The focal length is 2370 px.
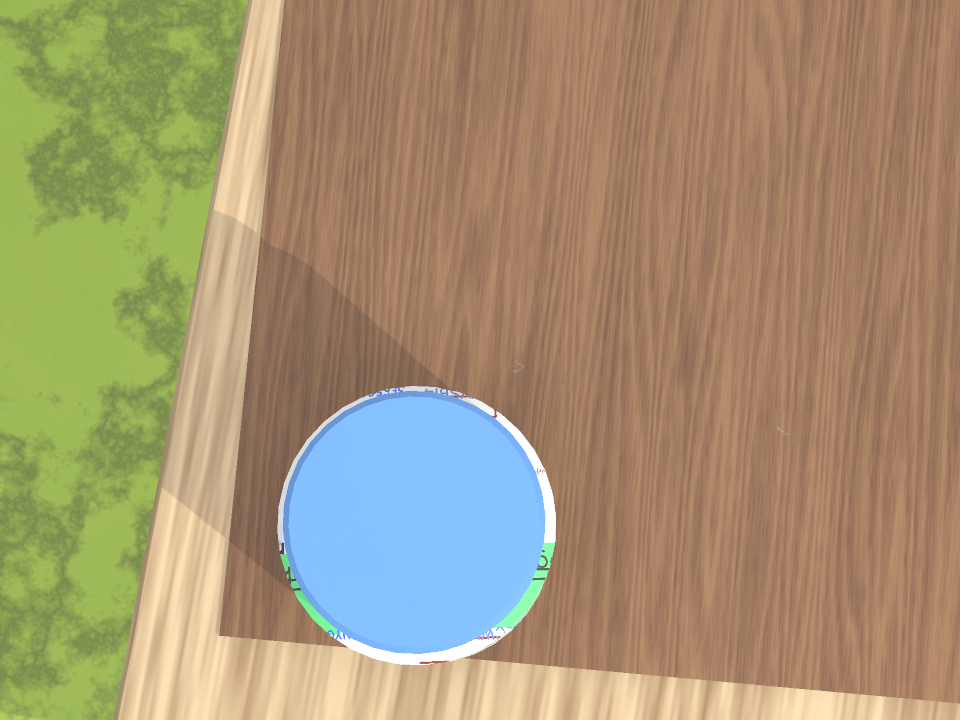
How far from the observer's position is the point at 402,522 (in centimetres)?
72.9

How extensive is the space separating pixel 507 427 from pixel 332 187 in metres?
0.136

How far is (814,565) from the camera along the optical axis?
821 mm

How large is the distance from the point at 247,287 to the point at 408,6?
11.6 cm

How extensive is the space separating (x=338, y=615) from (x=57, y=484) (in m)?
0.759

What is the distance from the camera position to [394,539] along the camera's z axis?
72.8 cm

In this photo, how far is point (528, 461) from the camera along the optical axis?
0.732m

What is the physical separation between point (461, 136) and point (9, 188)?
69.7 cm

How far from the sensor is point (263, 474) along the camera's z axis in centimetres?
82.8

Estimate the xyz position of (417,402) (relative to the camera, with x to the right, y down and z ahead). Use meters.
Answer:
(-0.019, 0.013, 0.733)

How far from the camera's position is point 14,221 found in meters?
1.474

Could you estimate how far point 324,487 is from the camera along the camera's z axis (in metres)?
0.731

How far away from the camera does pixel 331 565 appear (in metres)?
0.728

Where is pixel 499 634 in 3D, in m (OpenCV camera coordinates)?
(0.006, 0.086, 0.744)

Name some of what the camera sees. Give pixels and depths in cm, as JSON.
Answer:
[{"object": "jar", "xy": [417, 526], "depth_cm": 72.9}]

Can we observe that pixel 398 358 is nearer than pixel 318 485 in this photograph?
No

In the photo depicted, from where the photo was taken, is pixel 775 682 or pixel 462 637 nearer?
pixel 462 637

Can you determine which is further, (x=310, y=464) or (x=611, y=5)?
(x=611, y=5)
